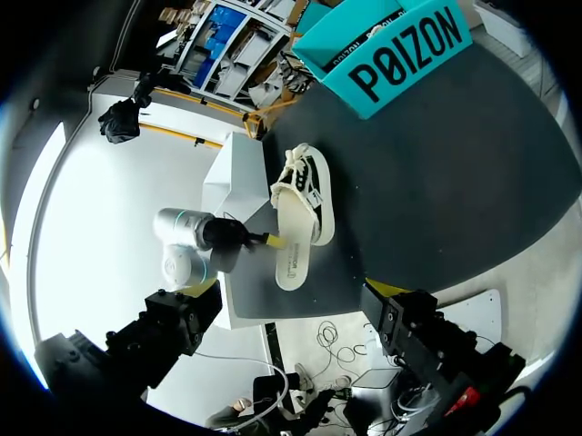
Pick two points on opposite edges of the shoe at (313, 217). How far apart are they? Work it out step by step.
Physical size ≈ 12.2 cm
Edge pixels: (277, 217), (334, 217)
Size in the image = 334 - 277 = 57 px
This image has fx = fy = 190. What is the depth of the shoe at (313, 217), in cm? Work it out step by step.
Distance = focal length * physical size / size in the image = 190 * 12.2 / 57 = 40.7 cm
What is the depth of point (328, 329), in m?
1.215
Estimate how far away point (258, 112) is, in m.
2.006
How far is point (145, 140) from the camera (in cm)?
149.5
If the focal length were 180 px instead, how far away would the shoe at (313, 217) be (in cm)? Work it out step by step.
Distance = focal length * physical size / size in the image = 180 * 12.2 / 57 = 38.5 cm
